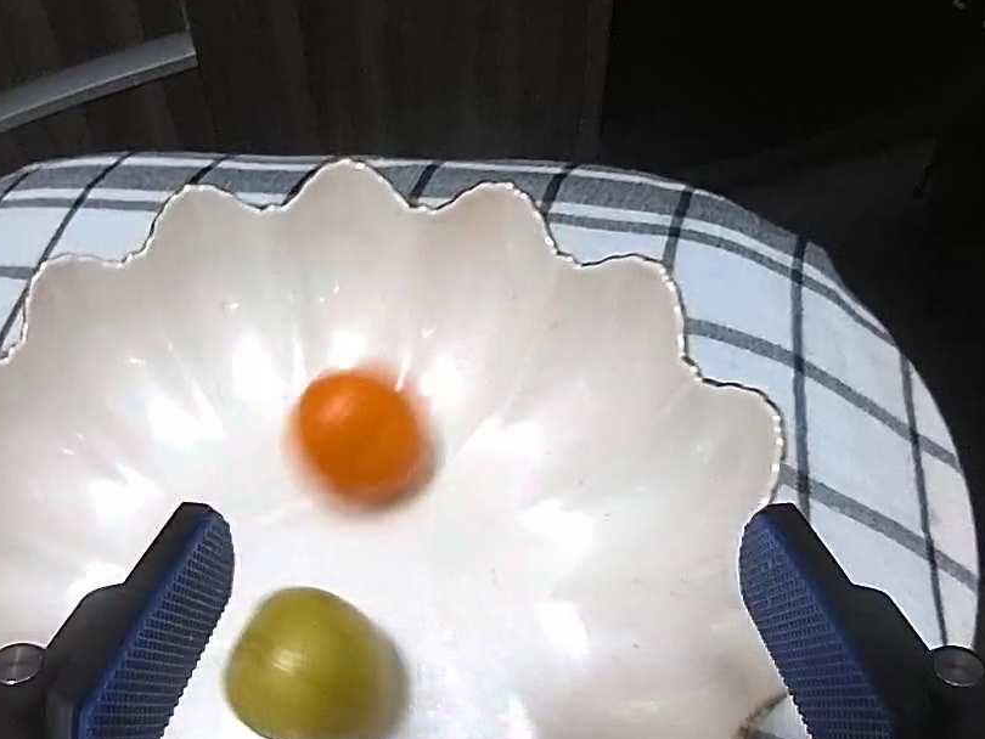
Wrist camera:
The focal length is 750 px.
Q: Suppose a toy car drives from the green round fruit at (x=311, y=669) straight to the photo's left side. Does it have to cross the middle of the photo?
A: no
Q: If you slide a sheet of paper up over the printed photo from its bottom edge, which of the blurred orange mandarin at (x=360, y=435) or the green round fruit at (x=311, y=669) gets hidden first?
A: the green round fruit
